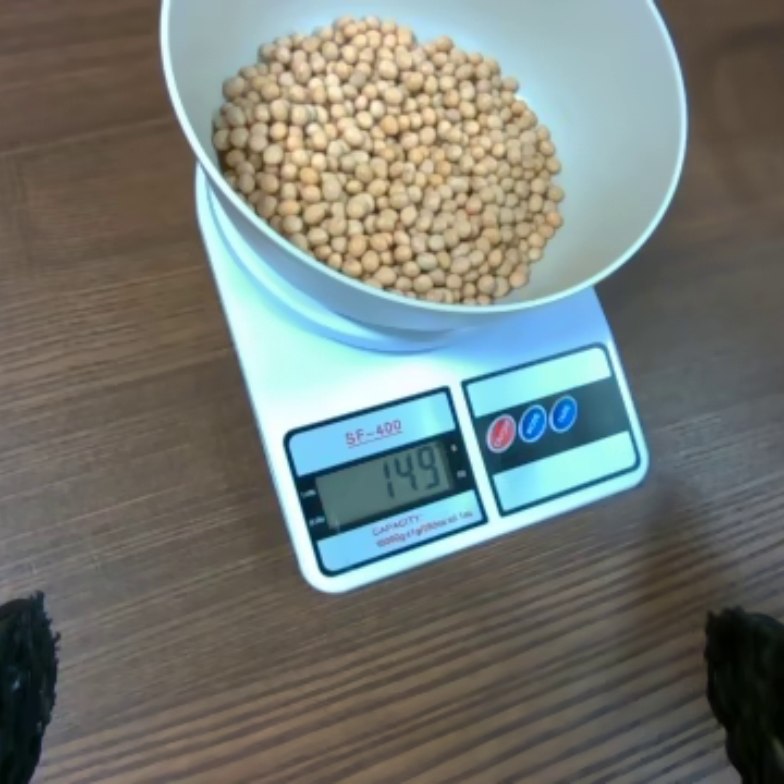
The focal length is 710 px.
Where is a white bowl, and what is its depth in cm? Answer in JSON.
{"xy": [586, 53], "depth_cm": 26.4}
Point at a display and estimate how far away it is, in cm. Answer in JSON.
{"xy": [369, 488], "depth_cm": 26.5}
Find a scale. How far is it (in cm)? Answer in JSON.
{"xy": [447, 436], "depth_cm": 27.5}
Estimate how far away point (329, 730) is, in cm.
25.8
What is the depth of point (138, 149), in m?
0.29
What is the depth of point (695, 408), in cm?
32.5
